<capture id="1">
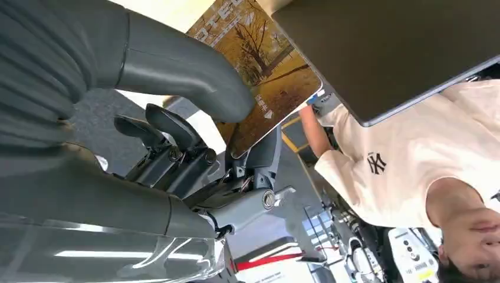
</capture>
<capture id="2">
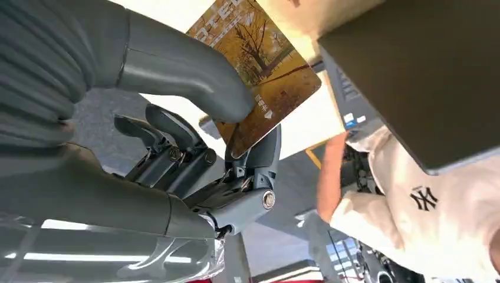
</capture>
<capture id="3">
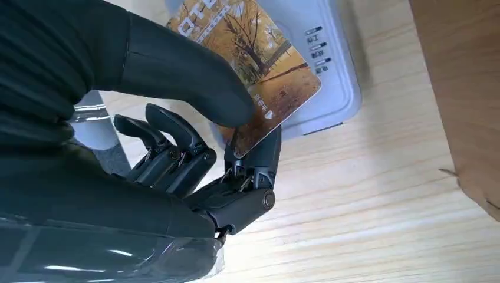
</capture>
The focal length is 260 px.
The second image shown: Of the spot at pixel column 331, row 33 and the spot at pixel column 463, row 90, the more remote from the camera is the spot at pixel column 331, row 33.
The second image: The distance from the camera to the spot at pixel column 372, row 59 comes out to 26.3 centimeters.
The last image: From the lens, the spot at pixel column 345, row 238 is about 18.5 centimeters away.
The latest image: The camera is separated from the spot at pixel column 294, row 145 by 17.4 centimeters.
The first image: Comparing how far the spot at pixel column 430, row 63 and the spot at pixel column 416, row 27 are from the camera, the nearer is the spot at pixel column 430, row 63.
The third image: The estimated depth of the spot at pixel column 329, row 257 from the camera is 19.2 centimeters.
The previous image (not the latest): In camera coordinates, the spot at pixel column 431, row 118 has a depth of 18.4 centimeters.
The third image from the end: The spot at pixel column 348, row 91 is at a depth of 21.1 centimeters.
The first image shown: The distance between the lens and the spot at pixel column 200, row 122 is 52.0 centimeters.
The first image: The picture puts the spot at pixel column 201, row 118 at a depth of 51.0 centimeters.
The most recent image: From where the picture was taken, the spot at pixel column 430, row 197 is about 16.4 centimeters away.
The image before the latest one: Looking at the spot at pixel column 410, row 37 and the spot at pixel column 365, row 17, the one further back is the spot at pixel column 365, row 17.
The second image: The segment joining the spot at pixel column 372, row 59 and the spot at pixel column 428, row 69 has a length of 5.8 centimeters.
